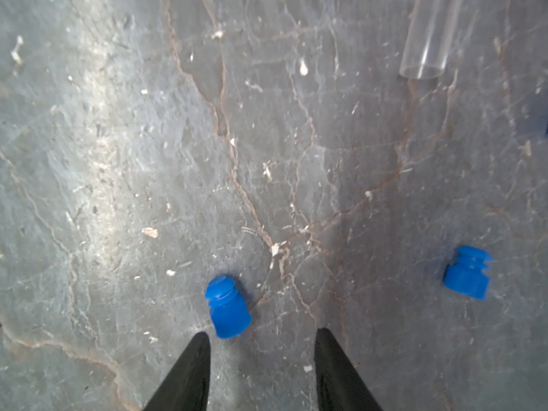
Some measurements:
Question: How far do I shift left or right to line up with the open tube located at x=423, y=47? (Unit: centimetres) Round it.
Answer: 7 to the right

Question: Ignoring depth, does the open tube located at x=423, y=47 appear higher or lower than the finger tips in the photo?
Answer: higher

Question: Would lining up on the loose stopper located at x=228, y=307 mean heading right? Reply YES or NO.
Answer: NO

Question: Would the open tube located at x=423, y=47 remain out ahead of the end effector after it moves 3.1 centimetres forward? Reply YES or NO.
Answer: YES

